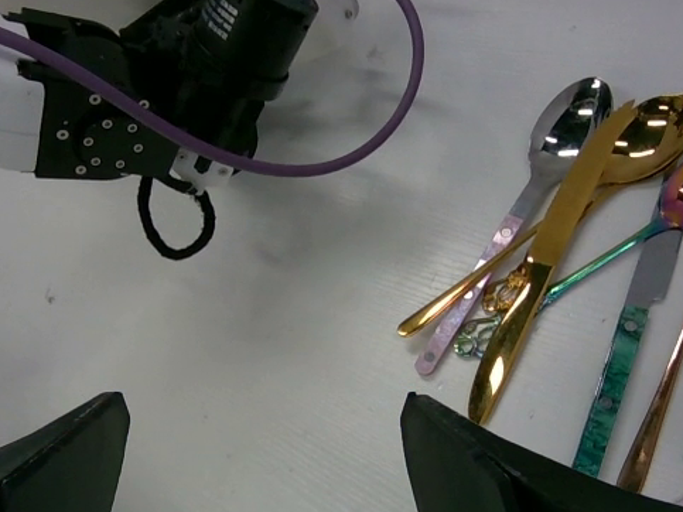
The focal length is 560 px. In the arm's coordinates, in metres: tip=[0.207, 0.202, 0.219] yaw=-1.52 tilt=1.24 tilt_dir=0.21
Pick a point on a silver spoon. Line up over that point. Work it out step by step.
Silver spoon: pixel (569, 122)
Where the gripper would land: (419, 475)
Error right in the image ≈ 0.115 m
Error up in the image ≈ 0.204 m
Image right, in the arm's axes = (cos(yaw), sin(yaw)) = (cos(-1.52), sin(-1.52)) = (0.051, -0.999)
Image up, in the arm's axes = (-sin(yaw), cos(yaw)) = (0.999, 0.051)
Move = error right · image right + error up · image up = 0.115 · (0.051, -0.999) + 0.204 · (0.999, 0.051) = (0.210, -0.104) m
Goal = tip + move = (0.207, 0.202) + (0.210, -0.104) = (0.417, 0.098) m
Distance to move = √(0.210² + (-0.104)²) = 0.234 m
Lined up before moving (within 0.02 m)? 0.234 ≥ 0.02, so no
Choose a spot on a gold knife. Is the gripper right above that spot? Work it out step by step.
Gold knife: pixel (543, 266)
Where the gripper would land: (419, 475)
Error right in the image ≈ 0.086 m
Error up in the image ≈ 0.117 m
Image right, in the arm's axes = (cos(yaw), sin(yaw)) = (cos(-1.52), sin(-1.52)) = (0.051, -0.999)
Image up, in the arm's axes = (-sin(yaw), cos(yaw)) = (0.999, 0.051)
Move = error right · image right + error up · image up = 0.086 · (0.051, -0.999) + 0.117 · (0.999, 0.051) = (0.121, -0.080) m
Goal = tip + move = (0.207, 0.202) + (0.121, -0.080) = (0.328, 0.122) m
Distance to move = √(0.121² + (-0.080)²) = 0.145 m
Lined up (within 0.02 m)? 0.145 ≥ 0.02, so no
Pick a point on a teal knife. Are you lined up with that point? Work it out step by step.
Teal knife: pixel (617, 361)
Where the gripper would land: (419, 475)
Error right in the image ≈ 0.114 m
Error up in the image ≈ 0.055 m
Image right, in the arm's axes = (cos(yaw), sin(yaw)) = (cos(-1.52), sin(-1.52)) = (0.051, -0.999)
Image up, in the arm's axes = (-sin(yaw), cos(yaw)) = (0.999, 0.051)
Move = error right · image right + error up · image up = 0.114 · (0.051, -0.999) + 0.055 · (0.999, 0.051) = (0.061, -0.111) m
Goal = tip + move = (0.207, 0.202) + (0.061, -0.111) = (0.268, 0.091) m
Distance to move = √(0.061² + (-0.111)²) = 0.127 m
Lined up (within 0.02 m)? 0.127 ≥ 0.02, so no
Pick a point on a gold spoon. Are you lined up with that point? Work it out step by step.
Gold spoon: pixel (649, 133)
Where the gripper would land: (419, 475)
Error right in the image ≈ 0.152 m
Error up in the image ≈ 0.182 m
Image right, in the arm's axes = (cos(yaw), sin(yaw)) = (cos(-1.52), sin(-1.52)) = (0.051, -0.999)
Image up, in the arm's axes = (-sin(yaw), cos(yaw)) = (0.999, 0.051)
Move = error right · image right + error up · image up = 0.152 · (0.051, -0.999) + 0.182 · (0.999, 0.051) = (0.190, -0.143) m
Goal = tip + move = (0.207, 0.202) + (0.190, -0.143) = (0.397, 0.059) m
Distance to move = √(0.190² + (-0.143)²) = 0.238 m
Lined up (within 0.02 m)? 0.238 ≥ 0.02, so no
